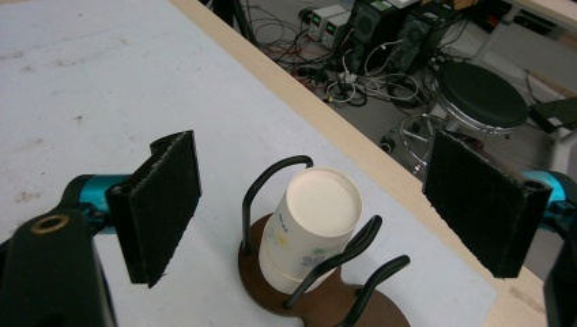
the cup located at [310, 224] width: 5.1 cm.
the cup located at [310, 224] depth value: 18.8 cm.
